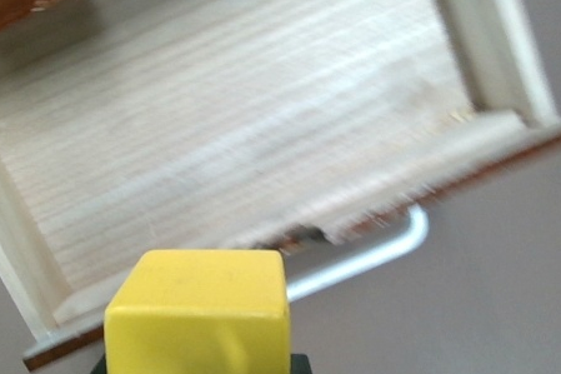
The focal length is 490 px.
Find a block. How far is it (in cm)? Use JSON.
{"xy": [199, 352], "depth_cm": 13.3}
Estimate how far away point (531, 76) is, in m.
0.262
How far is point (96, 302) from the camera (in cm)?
30.7
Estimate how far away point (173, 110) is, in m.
0.312
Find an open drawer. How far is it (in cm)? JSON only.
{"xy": [213, 139], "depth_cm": 31.5}
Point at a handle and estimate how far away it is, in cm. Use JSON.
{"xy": [366, 258], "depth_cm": 29.1}
